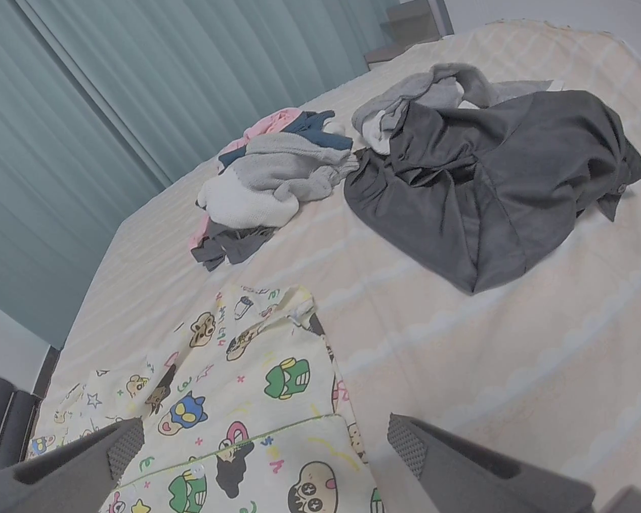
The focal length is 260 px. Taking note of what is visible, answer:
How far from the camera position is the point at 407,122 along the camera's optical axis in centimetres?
38.5

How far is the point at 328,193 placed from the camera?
42.8cm

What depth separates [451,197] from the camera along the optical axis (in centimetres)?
29.7

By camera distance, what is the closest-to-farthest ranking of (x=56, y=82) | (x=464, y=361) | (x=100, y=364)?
(x=464, y=361) → (x=100, y=364) → (x=56, y=82)

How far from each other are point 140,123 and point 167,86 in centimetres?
22.8

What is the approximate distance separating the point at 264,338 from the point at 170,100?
136.5 centimetres

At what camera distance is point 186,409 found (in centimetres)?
22.4

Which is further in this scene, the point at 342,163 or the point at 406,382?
the point at 342,163

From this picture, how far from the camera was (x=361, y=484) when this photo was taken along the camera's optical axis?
0.463 ft

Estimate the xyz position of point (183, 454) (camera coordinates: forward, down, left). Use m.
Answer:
(0.185, 0.192, 0.125)

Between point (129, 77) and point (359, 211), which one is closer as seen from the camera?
point (359, 211)

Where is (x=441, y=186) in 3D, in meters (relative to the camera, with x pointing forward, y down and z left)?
(0.328, -0.089, -0.155)

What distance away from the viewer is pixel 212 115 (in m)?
1.210

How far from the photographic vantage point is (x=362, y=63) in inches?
55.63

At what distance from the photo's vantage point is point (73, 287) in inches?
49.92

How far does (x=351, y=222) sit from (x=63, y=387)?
2.162 feet

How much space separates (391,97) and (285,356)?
0.455 meters

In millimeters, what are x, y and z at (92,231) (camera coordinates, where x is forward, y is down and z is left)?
(1183, -193, 1326)

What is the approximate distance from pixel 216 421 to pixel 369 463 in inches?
5.73

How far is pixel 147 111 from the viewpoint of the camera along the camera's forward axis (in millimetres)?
1040

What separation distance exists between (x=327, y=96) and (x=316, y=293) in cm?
99.3

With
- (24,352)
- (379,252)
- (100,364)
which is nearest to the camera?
(379,252)
